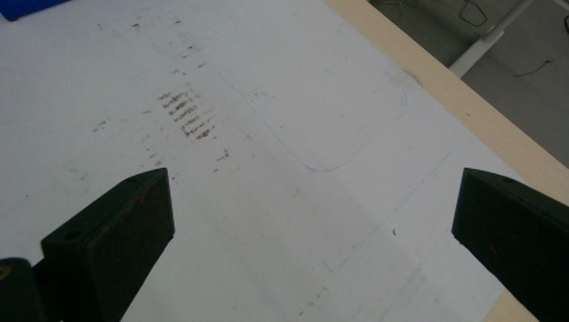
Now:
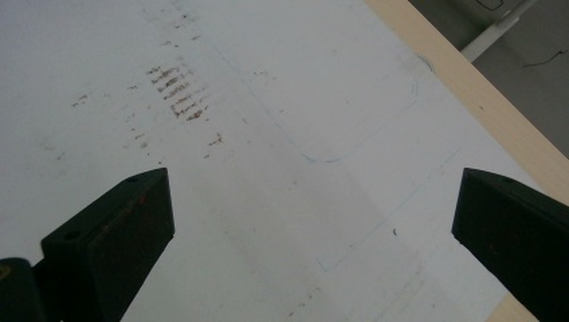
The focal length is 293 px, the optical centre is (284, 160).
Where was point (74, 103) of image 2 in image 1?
[94, 129]
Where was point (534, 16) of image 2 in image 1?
[518, 30]
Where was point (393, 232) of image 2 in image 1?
[393, 233]
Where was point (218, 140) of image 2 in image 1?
[225, 155]
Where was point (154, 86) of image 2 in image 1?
[166, 110]
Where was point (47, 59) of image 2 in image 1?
[70, 91]
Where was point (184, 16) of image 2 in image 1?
[190, 47]
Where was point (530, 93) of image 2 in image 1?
[523, 101]
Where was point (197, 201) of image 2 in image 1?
[209, 212]
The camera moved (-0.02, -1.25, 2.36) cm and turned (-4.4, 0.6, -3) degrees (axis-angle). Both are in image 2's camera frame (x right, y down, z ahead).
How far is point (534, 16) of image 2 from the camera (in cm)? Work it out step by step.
Same point in image 1: (518, 30)
Lens distortion: small
Corrected for the turn = (518, 30) rotated by (4.4, -0.6, 3) degrees = (529, 16)
Parallax in x = 529 - 534 = -5 px, too small to triangulate
Estimated depth: about 138.9 cm
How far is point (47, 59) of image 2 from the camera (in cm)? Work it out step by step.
Same point in image 1: (70, 91)
Lens distortion: small
Corrected for the turn = (70, 91) rotated by (4.4, -0.6, 3) degrees = (65, 54)
Parallax in x = 65 - 47 = 18 px
Pixels from centre = 65 - 284 = -219 px
Depth = (focal length * move right - pixels from centre * move ahead) / parallax = (293 * (-0.02) - (-219) * 2.36) / 18 = (-5.86 - (-516.84)) / 18 = 510.98 / 18 = 28.4 cm
